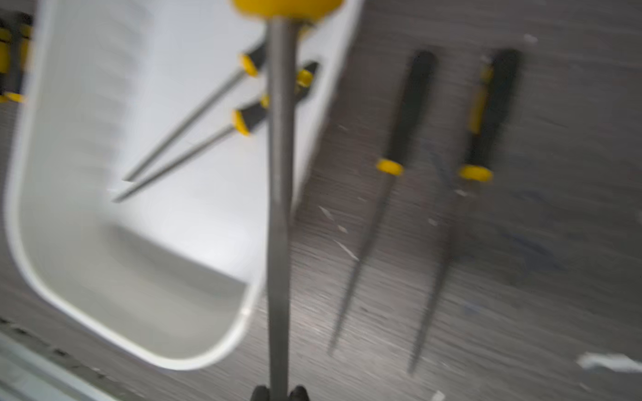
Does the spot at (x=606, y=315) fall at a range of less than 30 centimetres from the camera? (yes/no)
yes
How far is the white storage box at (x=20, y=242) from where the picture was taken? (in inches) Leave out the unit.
6.2
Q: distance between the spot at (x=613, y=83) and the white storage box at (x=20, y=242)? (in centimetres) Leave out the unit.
32.2
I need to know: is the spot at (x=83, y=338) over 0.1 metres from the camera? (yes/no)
yes
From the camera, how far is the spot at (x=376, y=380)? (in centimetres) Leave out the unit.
19.3
